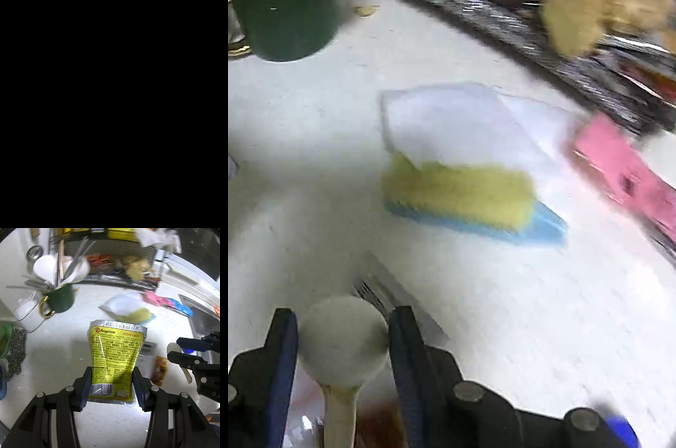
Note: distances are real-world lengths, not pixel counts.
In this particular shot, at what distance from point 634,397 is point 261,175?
0.28 m

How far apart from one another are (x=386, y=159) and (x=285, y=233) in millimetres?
83

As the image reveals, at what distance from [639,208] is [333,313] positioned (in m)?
0.22

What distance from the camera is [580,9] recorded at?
0.23 m

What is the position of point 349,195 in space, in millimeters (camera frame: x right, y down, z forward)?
(-65, -18, 240)

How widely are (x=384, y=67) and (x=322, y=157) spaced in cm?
10.1

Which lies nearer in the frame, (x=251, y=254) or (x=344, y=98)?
(x=251, y=254)

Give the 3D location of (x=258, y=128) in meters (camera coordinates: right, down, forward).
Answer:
(-0.141, -0.073, 0.259)

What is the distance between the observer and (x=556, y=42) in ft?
0.83

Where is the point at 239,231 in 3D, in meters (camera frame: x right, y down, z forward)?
(-0.133, 0.005, 0.221)

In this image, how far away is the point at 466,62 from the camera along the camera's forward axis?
1.006 ft

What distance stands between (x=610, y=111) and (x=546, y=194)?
0.10 metres

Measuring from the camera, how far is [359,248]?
0.740ft

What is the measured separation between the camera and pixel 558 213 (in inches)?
9.88

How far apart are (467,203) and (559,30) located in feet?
0.47

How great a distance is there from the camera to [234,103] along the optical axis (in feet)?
0.88

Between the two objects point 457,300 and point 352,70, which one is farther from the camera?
point 352,70

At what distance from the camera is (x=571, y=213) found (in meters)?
0.25

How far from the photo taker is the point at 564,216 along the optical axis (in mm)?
250

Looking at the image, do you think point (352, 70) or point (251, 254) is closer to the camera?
point (251, 254)

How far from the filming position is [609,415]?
19.7cm
